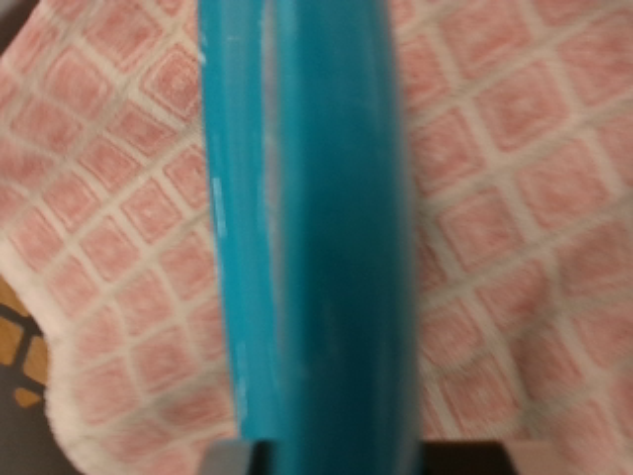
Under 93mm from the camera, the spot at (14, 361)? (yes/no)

no

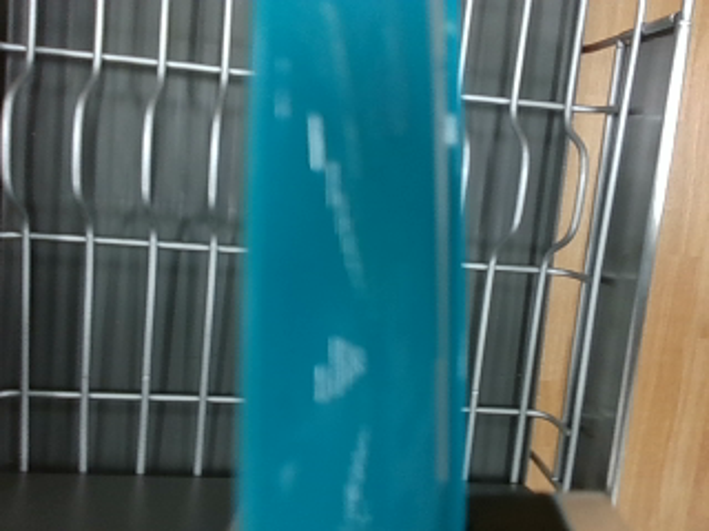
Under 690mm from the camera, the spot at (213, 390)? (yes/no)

yes

